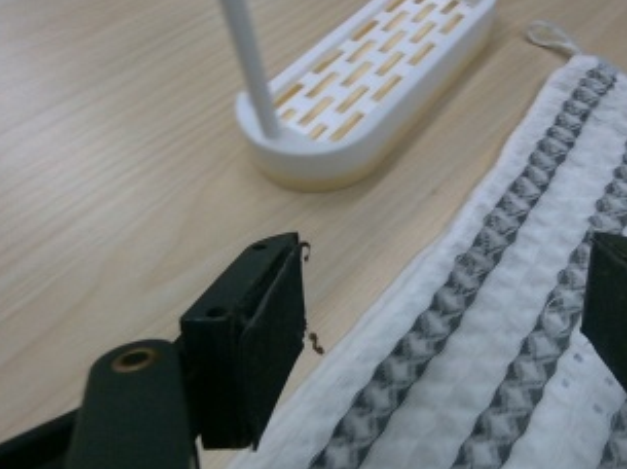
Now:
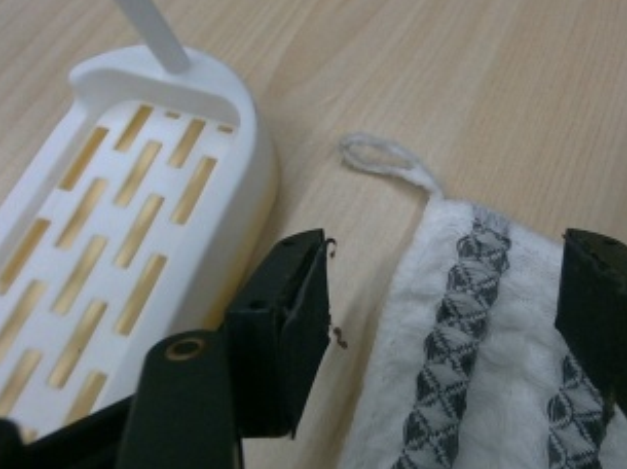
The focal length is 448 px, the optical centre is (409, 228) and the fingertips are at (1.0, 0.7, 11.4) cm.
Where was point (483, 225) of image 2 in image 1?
[602, 68]
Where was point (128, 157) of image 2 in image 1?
[419, 6]
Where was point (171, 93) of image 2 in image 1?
out of view
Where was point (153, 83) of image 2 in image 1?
out of view
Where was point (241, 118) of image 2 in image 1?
out of view
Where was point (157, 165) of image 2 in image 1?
[433, 12]
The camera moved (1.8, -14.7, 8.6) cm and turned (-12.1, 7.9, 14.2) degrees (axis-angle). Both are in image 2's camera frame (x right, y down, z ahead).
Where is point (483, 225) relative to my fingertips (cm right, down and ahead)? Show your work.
In image 1: (602, 68)
Lens distortion: small
With the camera's turn undone = (602, 68) rotated by (12.1, -7.9, -14.2) degrees = (491, -78)
Parallax in y = -78 - 225 = -303 px
Pixels from centre = -78 - 228 = -306 px
Depth = (focal length * move down - pixels from centre * move ahead) / parallax = (448 * (-14.7) - (-306) * 8.6) / (-303) = (-6585.6 - (-2631.6)) / (-303) = -3954 / (-303) = 13.0 cm
Right of the camera = (x - centre x) * depth / focal length = (483 - 409) * 13.0 / 448 = 2.1 cm
Down from the camera = (y - centre y) * depth / focal length = (225 - 228) * 13.0 / 448 = -0.1 cm
Offset = (right, down, depth) - fingertips = (2.1, -0.1, 13.0) - (1.0, 0.7, 11.4) = (1.1, -0.8, 1.6) cm
Would closing now pinch that exact spot? no
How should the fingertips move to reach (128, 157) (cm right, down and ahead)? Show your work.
In image 1: (419, 6)
Lens distortion: small
With the camera's turn undone = (419, 6) rotated by (12.1, -7.9, -14.2) degrees = (277, -118)
Parallax in y = -118 - 157 = -275 px
Pixels from centre = -118 - 228 = -346 px
Depth = (focal length * move down - pixels from centre * move ahead) / parallax = (448 * (-14.7) - (-346) * 8.6) / (-275) = (-6585.6 - (-2975.6)) / (-275) = -3610 / (-275) = 13.1 cm
Right of the camera = (x - centre x) * depth / focal length = (128 - 409) * 13.1 / 448 = -8.2 cm
Down from the camera = (y - centre y) * depth / focal length = (157 - 228) * 13.1 / 448 = -2.1 cm
Offset = (right, down, depth) - fingertips = (-8.2, -2.1, 13.1) - (1.0, 0.7, 11.4) = (-9.2, -2.8, 1.7) cm
Would closing now pinch that exact spot? no
